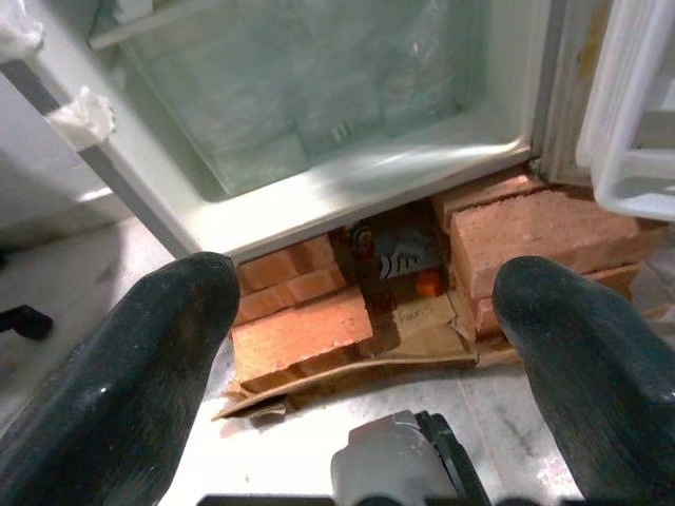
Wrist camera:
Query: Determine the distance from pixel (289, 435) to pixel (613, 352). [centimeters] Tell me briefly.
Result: Estimated: 62.0 cm.
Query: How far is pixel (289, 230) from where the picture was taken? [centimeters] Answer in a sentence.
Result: It's about 51.2 cm away.
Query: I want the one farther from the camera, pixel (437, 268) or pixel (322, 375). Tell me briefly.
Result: Looks like pixel (437, 268).
